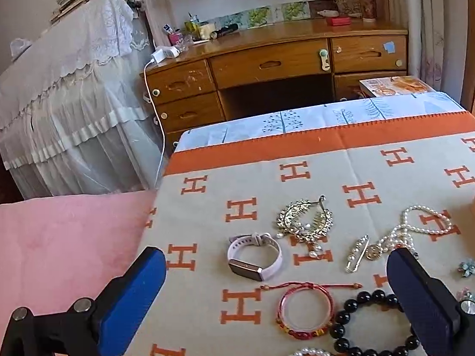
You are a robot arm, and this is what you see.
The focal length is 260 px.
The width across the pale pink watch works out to 67 mm.
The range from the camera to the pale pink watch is 282 mm.
